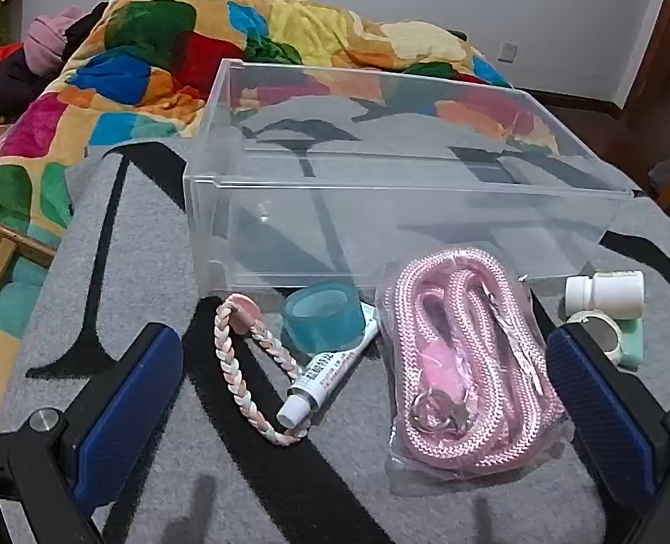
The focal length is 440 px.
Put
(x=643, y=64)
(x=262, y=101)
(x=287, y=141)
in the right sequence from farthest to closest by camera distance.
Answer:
1. (x=643, y=64)
2. (x=287, y=141)
3. (x=262, y=101)

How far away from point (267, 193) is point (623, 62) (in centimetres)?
263.7

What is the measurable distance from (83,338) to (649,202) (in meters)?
0.482

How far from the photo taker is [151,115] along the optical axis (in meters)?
0.572

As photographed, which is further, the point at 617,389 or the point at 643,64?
the point at 643,64

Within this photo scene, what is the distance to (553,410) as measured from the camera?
0.567 ft

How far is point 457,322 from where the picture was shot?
0.674 ft

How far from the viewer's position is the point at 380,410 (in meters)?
0.195

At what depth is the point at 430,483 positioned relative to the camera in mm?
169

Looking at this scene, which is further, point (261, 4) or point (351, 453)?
point (261, 4)

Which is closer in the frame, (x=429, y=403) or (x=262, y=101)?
(x=429, y=403)

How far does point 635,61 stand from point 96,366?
272.8 centimetres

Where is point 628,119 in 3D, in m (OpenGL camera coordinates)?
(1.680, 0.818, -1.987)

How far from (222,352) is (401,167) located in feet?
0.741

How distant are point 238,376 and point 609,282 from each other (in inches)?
8.10

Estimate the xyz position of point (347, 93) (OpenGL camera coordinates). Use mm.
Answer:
(9, 136, -315)

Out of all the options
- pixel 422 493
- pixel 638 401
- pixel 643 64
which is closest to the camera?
pixel 638 401

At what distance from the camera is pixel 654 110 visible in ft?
5.821

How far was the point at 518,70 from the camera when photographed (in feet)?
6.191

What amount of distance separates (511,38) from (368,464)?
212.9 centimetres

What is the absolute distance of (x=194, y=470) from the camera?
0.162 metres

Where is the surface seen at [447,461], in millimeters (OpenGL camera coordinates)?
(43, -77, -160)

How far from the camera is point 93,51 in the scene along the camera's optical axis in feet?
1.949
